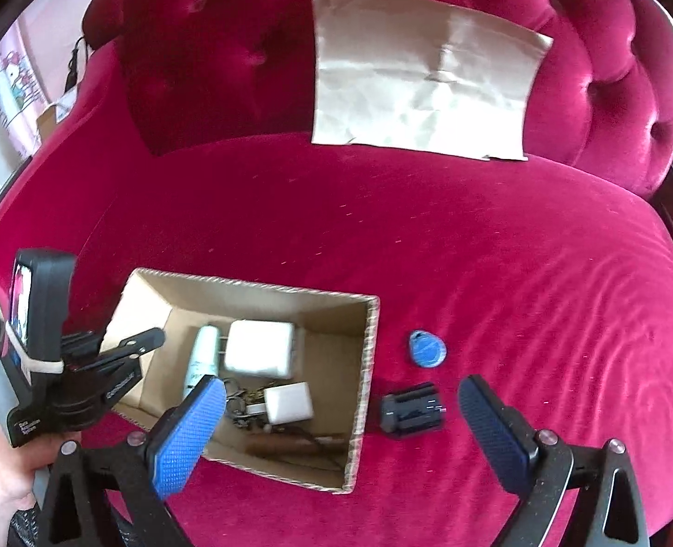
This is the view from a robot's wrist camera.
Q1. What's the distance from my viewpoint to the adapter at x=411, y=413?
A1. around 163 mm

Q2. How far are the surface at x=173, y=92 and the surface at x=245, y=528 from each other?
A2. around 608 mm

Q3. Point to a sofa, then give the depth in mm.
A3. x=488, y=261, 247 mm

